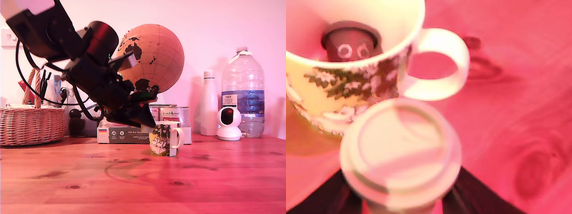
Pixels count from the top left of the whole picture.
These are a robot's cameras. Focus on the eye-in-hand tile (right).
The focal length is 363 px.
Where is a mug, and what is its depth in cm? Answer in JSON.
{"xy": [338, 19], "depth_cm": 23.1}
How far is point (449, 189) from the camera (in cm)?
10.3
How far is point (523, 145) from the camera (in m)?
0.23
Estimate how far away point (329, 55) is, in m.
0.22
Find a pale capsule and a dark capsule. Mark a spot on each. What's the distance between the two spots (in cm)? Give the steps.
Pale capsule: pixel (400, 150), depth ≈ 10.8 cm
Dark capsule: pixel (351, 42), depth ≈ 22.1 cm
Offset across the image ≈ 5.2 cm
Depth offset = 22.1 - 10.8 = 11.3 cm
Straight-line distance = √(offset across the image² + depth offset²) = √(5.2² + 11.3²) = 12.4 cm
